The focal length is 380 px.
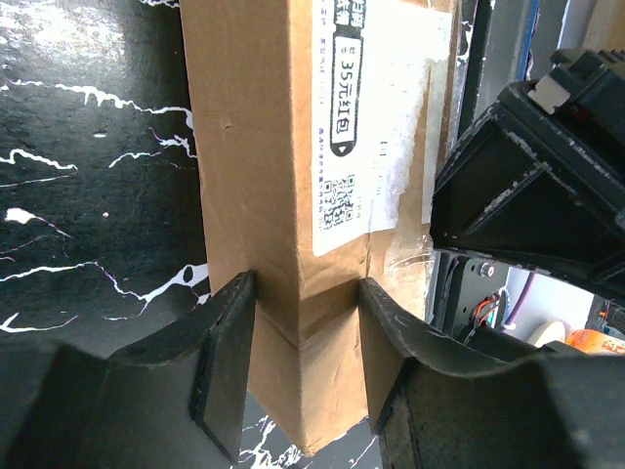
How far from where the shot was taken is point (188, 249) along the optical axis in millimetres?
168

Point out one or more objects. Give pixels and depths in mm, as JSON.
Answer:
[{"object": "white paper shipping label", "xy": [381, 127], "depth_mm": 125}, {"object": "black rounded bar", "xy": [350, 98], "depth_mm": 113}, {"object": "small QR code", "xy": [338, 210], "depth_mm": 123}]

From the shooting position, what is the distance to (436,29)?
0.130 m

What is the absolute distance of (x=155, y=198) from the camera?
0.153 metres

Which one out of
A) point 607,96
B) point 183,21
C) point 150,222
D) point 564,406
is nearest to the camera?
point 564,406

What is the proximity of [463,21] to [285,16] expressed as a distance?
0.698ft

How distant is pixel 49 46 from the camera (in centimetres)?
11.9

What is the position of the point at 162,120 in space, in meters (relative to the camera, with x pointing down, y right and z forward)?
(-0.046, -0.059, 0.147)

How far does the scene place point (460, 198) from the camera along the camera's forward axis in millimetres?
154

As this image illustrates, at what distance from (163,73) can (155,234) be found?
0.207ft

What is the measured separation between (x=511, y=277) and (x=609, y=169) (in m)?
0.340

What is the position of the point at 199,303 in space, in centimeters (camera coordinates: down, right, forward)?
(3.1, -5.4, 17.9)

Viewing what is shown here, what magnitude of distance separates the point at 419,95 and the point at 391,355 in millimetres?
92

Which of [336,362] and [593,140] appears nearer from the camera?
[593,140]

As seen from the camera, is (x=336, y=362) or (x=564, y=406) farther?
(x=336, y=362)

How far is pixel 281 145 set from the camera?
0.106 metres

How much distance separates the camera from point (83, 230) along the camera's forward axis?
13.9 centimetres

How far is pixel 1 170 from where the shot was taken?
120 mm
